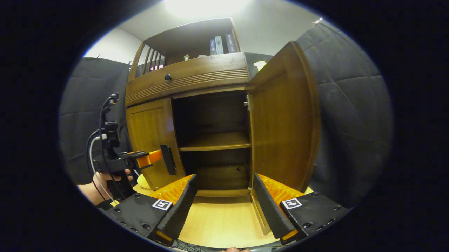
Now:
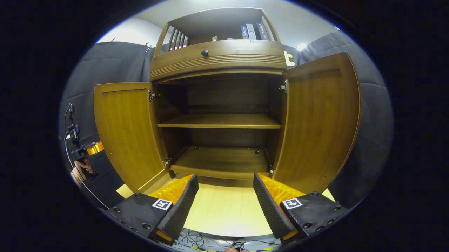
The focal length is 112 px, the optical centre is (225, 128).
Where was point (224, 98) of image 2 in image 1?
[200, 117]
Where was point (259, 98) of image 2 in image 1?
[234, 114]
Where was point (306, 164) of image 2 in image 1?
hidden
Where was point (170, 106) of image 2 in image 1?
hidden
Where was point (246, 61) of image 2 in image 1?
[206, 81]
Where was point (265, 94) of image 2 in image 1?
[240, 109]
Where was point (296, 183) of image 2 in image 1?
hidden
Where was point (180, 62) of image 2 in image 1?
[149, 88]
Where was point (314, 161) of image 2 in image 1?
hidden
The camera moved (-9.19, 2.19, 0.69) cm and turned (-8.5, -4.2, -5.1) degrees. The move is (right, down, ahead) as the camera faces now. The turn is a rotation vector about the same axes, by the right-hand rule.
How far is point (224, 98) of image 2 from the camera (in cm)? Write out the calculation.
Same point in image 1: (200, 117)
Lens distortion: too large to triangulate
Depth ~ 68.0 cm
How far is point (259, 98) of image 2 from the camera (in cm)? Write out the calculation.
Same point in image 1: (234, 114)
Lens distortion: too large to triangulate
Depth ~ 64.5 cm
